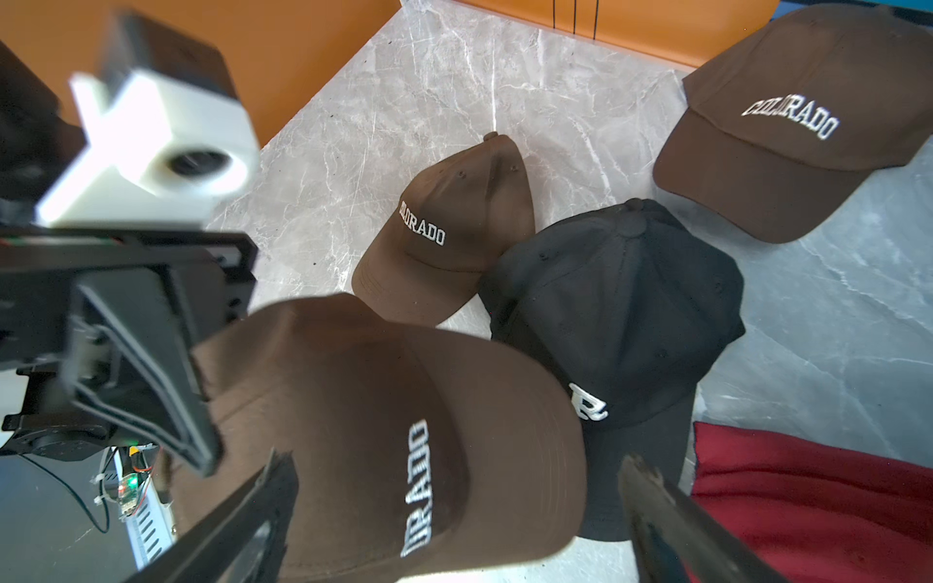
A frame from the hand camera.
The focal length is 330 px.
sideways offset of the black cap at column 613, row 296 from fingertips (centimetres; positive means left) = -10
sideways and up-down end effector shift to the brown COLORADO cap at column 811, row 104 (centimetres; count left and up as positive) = (-31, 9)
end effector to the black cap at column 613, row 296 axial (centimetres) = 12
